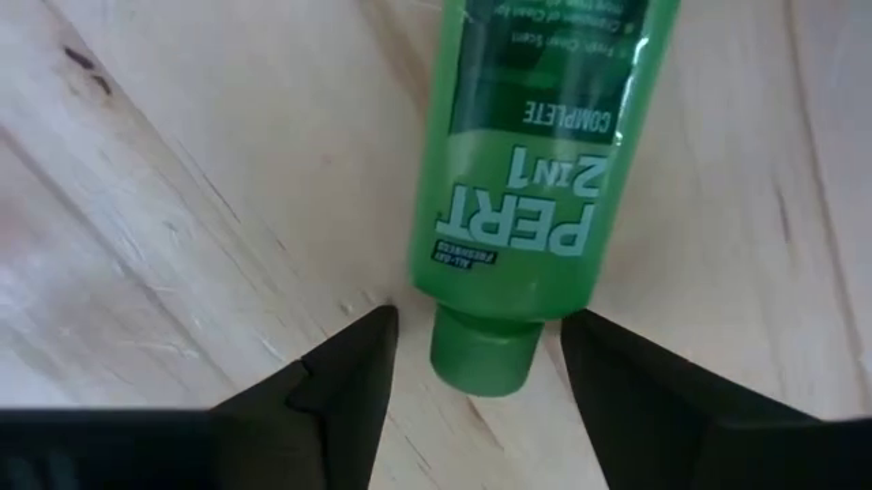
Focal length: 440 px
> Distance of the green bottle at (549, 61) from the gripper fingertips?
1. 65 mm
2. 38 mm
1.
